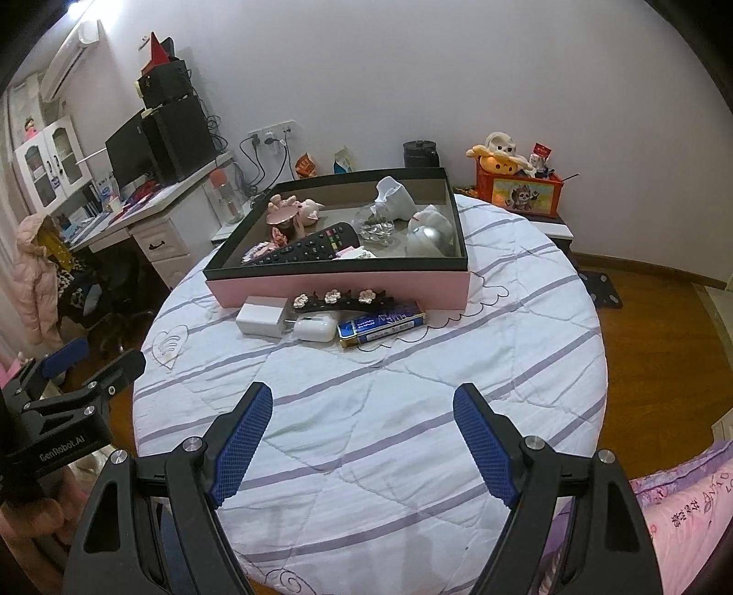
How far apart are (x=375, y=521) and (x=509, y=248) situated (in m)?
0.315

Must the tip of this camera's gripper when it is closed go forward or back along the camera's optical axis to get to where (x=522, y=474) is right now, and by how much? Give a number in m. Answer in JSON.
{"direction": "back", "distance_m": 0.068}

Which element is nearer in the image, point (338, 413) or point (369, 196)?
point (338, 413)

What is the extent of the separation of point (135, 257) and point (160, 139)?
931 mm

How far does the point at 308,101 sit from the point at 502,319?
3.921 ft

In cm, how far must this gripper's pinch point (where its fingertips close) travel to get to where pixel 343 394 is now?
9.6

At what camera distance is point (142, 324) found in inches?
58.57

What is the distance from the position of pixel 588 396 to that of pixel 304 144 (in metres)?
1.316

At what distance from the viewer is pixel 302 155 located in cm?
113.4

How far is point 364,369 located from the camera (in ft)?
0.762

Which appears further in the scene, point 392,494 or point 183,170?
point 183,170

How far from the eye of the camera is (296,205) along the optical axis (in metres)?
0.385

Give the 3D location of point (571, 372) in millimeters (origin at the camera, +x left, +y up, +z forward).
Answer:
(-178, -50, 187)

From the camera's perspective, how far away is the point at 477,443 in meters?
0.087

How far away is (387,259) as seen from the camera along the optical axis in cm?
23.5

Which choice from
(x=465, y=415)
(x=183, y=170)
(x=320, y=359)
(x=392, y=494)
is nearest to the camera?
(x=465, y=415)

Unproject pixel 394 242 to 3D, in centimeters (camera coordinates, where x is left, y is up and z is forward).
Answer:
(-4.2, 8.8, 34.3)

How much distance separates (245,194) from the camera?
50.02 inches

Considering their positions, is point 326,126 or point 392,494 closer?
point 392,494

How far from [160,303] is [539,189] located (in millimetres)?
2214

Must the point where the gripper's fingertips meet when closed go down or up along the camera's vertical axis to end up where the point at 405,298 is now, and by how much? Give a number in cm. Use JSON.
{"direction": "up", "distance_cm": 5.1}

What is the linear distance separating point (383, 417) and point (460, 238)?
176 millimetres

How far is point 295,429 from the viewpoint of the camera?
204 mm

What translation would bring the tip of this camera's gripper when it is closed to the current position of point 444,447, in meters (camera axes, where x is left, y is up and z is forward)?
(-0.056, -0.056, 0.046)

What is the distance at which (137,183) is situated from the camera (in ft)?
4.016

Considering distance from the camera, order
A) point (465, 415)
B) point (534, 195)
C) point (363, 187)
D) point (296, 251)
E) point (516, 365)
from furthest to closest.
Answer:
point (534, 195) > point (363, 187) > point (296, 251) > point (516, 365) > point (465, 415)

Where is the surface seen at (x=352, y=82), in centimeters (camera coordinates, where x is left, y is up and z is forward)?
(3.7, 92.7, 85.2)
